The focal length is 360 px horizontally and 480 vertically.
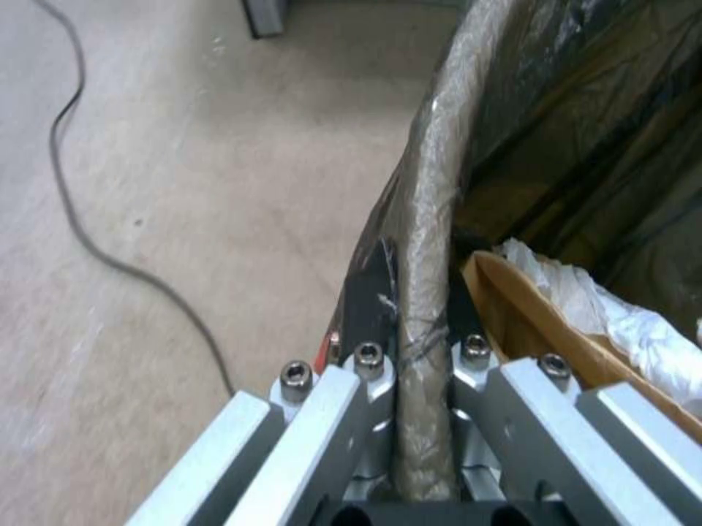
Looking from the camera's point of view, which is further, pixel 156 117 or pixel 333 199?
pixel 156 117

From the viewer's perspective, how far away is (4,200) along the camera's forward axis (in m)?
0.602

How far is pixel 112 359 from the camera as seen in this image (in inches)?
18.25

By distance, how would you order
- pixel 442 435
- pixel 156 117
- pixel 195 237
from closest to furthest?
pixel 442 435, pixel 195 237, pixel 156 117

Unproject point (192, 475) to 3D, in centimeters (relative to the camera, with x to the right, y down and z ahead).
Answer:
(-3.1, 3.1, 6.9)

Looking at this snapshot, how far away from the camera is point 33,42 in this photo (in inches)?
30.46

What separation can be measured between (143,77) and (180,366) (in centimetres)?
47.9

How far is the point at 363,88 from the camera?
610 millimetres

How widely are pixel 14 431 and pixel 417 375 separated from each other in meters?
0.578

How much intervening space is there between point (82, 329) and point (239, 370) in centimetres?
23.7

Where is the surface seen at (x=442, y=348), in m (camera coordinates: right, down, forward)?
(0.026, 0.017, 0.099)

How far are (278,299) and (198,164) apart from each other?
0.250 metres

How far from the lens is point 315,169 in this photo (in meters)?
0.552

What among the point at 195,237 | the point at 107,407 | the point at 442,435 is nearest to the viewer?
the point at 442,435

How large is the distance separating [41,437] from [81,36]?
0.671 meters

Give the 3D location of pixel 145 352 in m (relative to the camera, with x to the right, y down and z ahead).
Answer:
(-0.269, 0.087, 0.464)

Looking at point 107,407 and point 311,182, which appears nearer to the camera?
point 107,407

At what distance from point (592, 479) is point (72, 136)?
2.707ft

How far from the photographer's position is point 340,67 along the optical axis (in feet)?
2.087

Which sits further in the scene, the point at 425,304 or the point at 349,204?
the point at 349,204

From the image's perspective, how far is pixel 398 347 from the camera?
10.2cm

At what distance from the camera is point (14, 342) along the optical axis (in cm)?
49.3

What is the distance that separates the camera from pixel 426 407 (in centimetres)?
9.5
